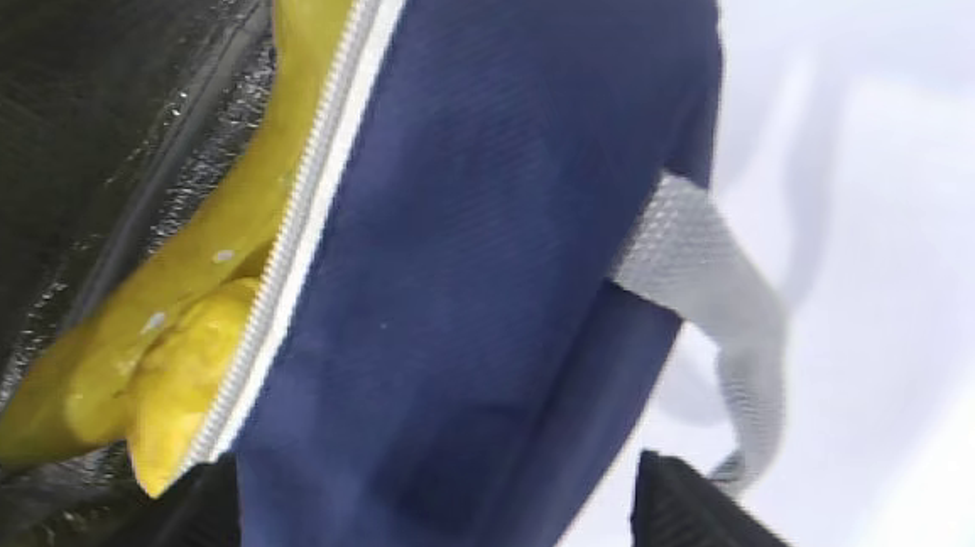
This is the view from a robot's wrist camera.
[INFO] horizontal and vertical TCP correction for the zipper at [354, 88]: left by 1.1 cm; up by 5.6 cm
[INFO] distance from camera to the zipper at [354, 88]: 12.6 cm
